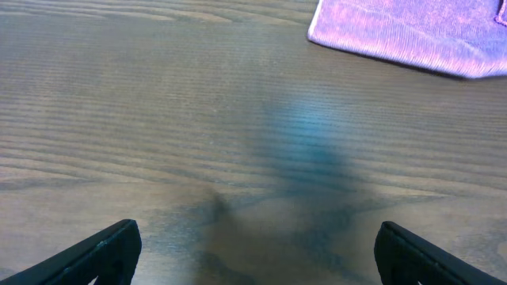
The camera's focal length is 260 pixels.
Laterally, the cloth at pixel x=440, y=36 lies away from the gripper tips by 18.4 cm right.
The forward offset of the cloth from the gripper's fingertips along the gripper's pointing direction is 20.3 cm.
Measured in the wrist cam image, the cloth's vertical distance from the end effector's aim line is 5.6 cm up.
